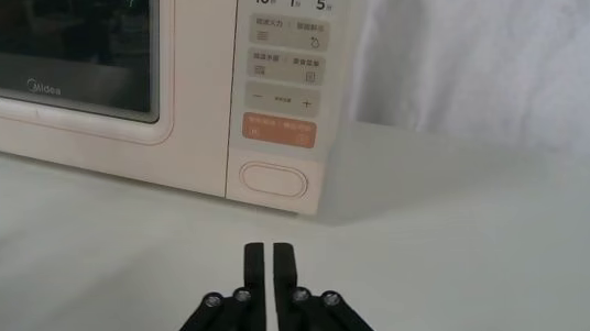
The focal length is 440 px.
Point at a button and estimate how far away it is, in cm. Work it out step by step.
Position in the image: (273, 179)
Opposite edges: (240, 173), (306, 185)
Span in the image = √((306 - 240)² + (185 - 173)²) = 67 px
Actual span ≈ 5.7 cm
Depth = focal length × actual span / span in the image = 440 × 5.7 / 67 = 37.4 cm
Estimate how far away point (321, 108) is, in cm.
33.4
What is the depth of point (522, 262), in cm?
35.8
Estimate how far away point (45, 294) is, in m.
0.294
